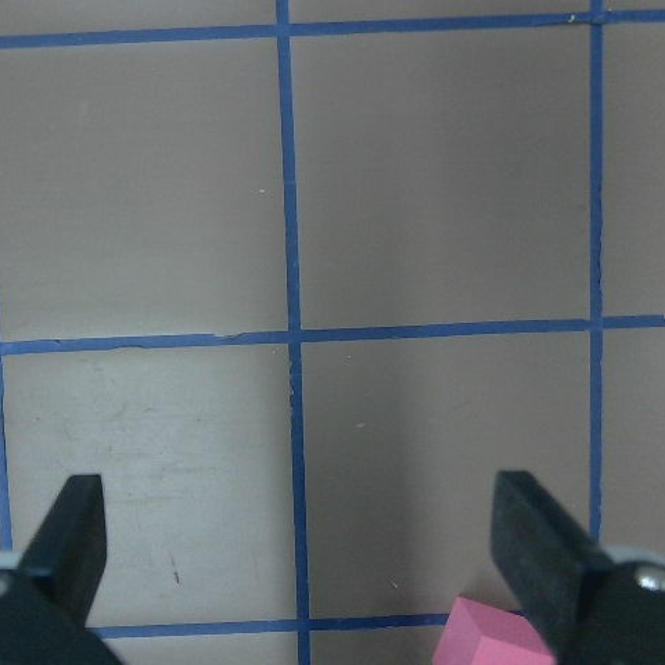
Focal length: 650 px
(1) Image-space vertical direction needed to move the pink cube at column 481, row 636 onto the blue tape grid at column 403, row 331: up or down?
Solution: up
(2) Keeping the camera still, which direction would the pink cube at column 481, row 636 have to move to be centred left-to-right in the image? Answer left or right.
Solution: left
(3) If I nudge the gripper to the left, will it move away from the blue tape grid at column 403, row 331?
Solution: yes
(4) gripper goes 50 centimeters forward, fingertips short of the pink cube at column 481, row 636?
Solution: no
